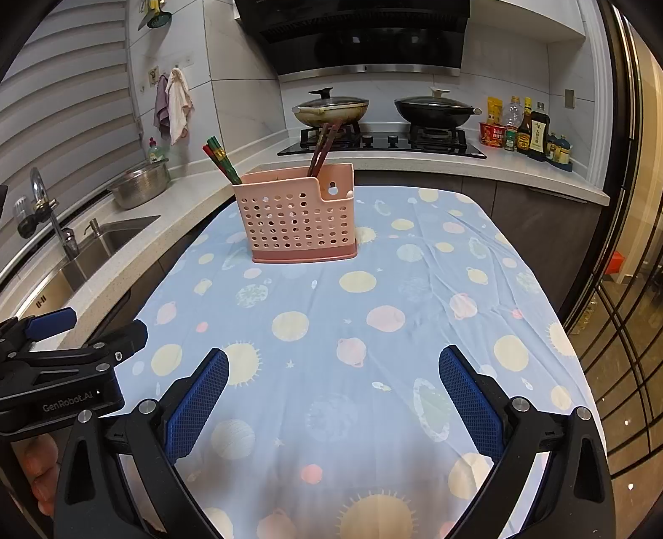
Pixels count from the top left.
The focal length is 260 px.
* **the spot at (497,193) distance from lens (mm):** 701
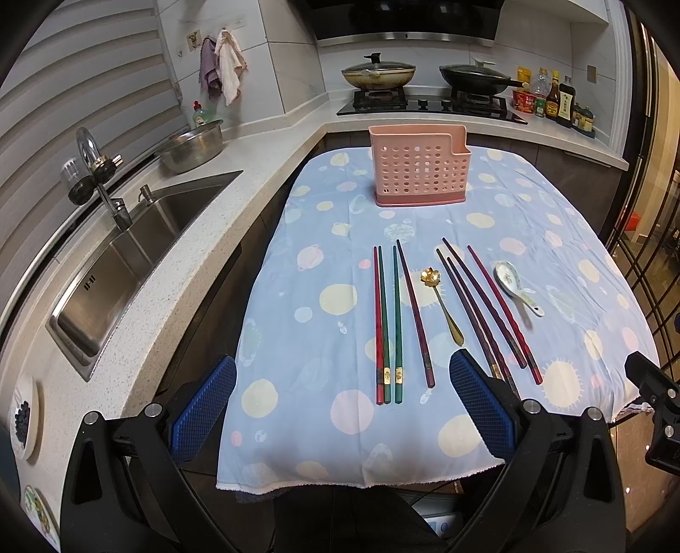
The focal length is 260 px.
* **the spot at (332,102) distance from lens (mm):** 1126
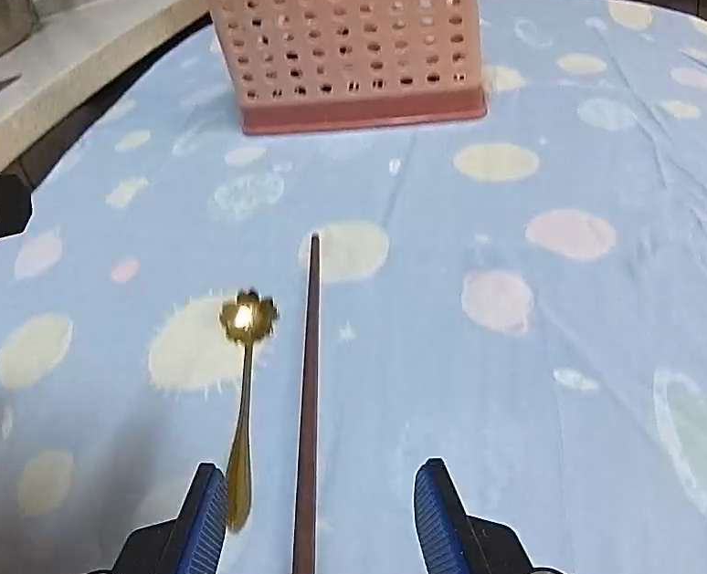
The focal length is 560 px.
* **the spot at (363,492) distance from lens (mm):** 199
